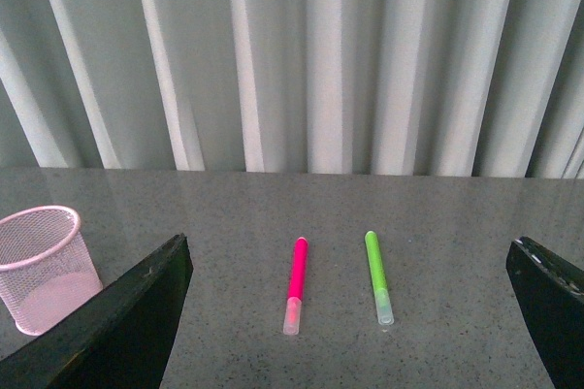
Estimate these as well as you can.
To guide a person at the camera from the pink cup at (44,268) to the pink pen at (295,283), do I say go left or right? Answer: right
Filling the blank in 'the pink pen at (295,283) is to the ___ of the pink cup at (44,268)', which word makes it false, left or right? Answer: left
